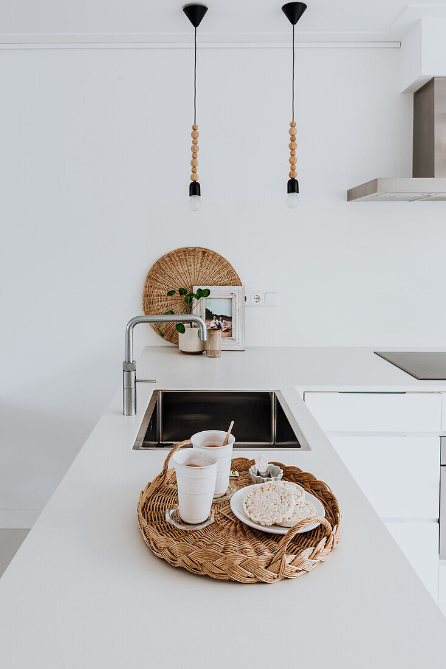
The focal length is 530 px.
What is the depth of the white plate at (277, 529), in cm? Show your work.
Edges: (230, 506), (324, 516)
Physical span ≈ 16.6 cm
Span in the image = √((324 - 230)² + (516 - 506)²) = 95 px
Distance from the camera = focal length · physical span / span in the image = 530 · 16.6 / 95 = 92.6 cm
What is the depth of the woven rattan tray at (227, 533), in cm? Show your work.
Edges: (139, 496), (337, 541)
Physical span ≈ 32.0 cm
Span in the image = √((337 - 139)² + (541 - 496)²) = 203 px
Distance from the camera = focal length · physical span / span in the image = 530 · 32.0 / 203 = 83.5 cm
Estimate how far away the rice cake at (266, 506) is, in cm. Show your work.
Edges: (243, 503), (296, 503)
Physical span ≈ 9.2 cm
Span in the image = 296 - 243 = 53 px
Distance from the camera = focal length · physical span / span in the image = 530 · 9.2 / 53 = 92.0 cm
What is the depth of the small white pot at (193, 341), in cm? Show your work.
Edges: (189, 324), (189, 354)
Physical span ≈ 13.7 cm
Span in the image = 354 - 324 = 30 px
Distance from the camera = focal length · physical span / span in the image = 530 · 13.7 / 30 = 242.0 cm
